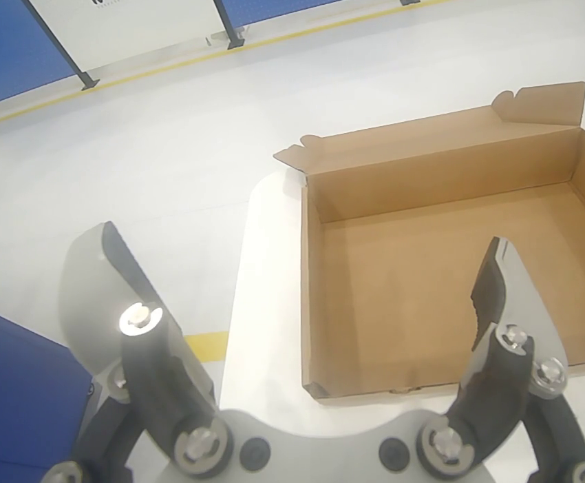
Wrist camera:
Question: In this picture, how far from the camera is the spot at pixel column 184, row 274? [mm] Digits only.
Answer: 1447

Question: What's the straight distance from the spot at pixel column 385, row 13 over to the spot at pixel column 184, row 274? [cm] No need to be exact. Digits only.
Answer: 245

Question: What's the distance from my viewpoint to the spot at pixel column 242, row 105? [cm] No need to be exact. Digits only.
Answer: 215

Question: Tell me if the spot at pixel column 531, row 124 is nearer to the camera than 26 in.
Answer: yep

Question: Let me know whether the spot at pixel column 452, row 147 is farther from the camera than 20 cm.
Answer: yep

